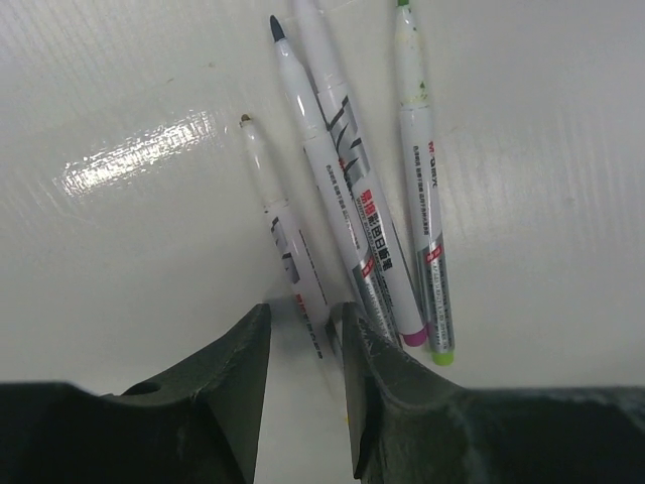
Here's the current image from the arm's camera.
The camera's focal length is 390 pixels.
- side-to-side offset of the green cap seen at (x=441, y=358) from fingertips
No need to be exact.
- 5 centimetres right
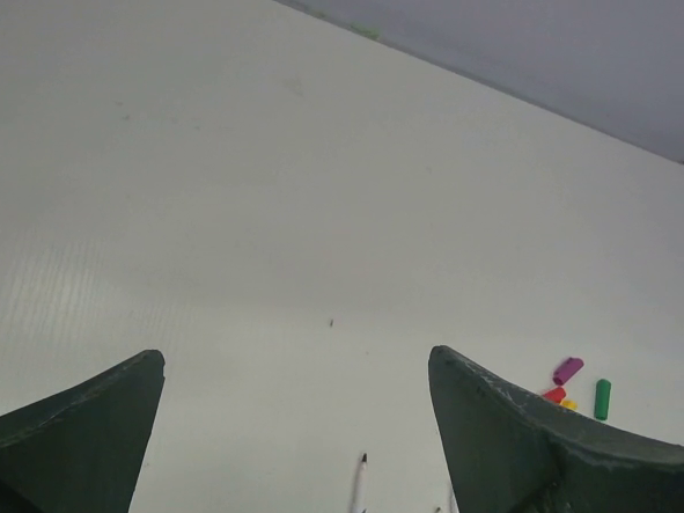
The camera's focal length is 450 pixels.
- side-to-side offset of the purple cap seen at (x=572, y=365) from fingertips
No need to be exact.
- 27 centimetres right
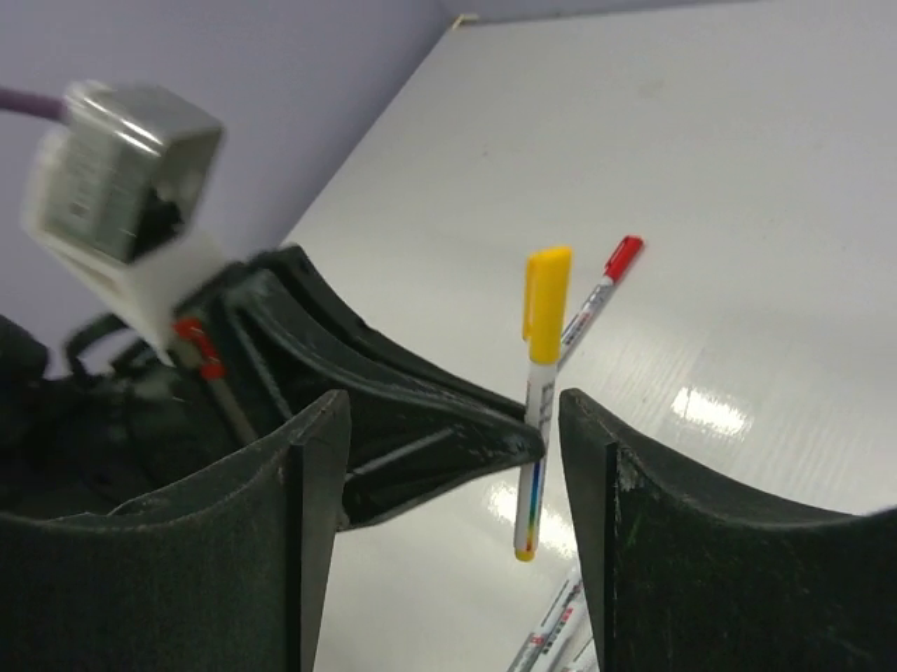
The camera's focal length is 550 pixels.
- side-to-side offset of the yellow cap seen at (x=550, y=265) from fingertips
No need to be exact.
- 3 centimetres right
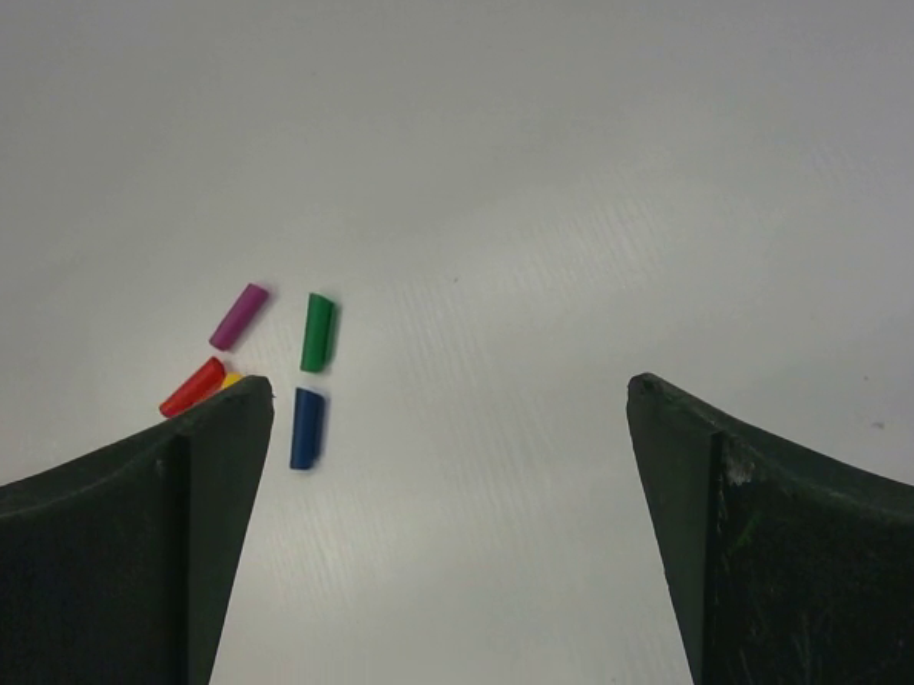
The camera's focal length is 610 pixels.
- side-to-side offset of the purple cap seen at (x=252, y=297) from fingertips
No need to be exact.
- 11 centimetres left
